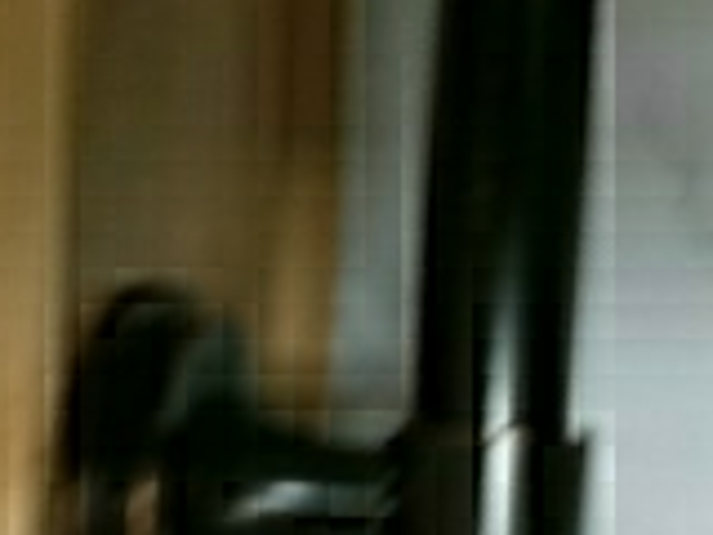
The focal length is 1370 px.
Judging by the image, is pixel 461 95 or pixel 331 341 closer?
pixel 461 95

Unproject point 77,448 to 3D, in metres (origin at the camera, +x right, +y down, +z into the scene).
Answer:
(-0.031, 0.020, 0.156)

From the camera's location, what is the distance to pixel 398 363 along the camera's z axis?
260 mm

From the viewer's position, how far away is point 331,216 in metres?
0.26

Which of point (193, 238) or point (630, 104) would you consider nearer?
point (193, 238)

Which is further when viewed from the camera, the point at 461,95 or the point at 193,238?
the point at 193,238

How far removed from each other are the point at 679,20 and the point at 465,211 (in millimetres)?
105

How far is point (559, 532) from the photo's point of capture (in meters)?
0.17

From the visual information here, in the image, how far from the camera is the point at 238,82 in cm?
21.5

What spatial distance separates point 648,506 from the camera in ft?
0.82

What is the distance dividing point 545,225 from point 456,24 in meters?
0.03

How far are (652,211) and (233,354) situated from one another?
10.2 cm

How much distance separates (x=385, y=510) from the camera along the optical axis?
171 millimetres

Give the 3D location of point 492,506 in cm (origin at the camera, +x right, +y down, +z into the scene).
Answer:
(1.6, 2.9, 16.5)

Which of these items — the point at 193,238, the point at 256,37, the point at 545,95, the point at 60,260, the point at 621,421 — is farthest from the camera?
the point at 621,421

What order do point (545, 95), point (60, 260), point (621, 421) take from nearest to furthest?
point (60, 260)
point (545, 95)
point (621, 421)

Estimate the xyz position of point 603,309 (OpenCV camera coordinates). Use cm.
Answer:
(4.6, 0.8, 25.5)

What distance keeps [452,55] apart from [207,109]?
4.5 centimetres

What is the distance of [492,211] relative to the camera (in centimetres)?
17.0

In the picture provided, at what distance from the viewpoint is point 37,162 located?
139mm

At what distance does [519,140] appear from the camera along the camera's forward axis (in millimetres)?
170

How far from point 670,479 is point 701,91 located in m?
0.07

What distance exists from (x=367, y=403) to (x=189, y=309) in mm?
86
